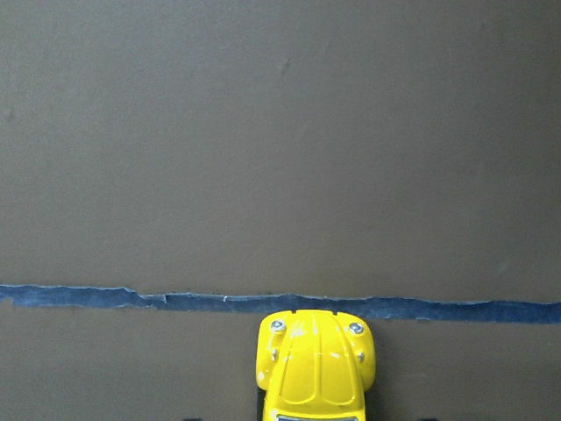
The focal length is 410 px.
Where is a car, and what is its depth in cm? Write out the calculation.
Position in the image: (316, 354)
Opposite edges: (256, 365), (375, 365)
Apparent span = 375 - 256 = 119 px
Physical span ≈ 4.7 cm
Distance = focal length · physical span / apparent span = 410 · 4.7 / 119 = 16.2 cm
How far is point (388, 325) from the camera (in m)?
0.180
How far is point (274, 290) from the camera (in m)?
0.180
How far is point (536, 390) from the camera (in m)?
0.179
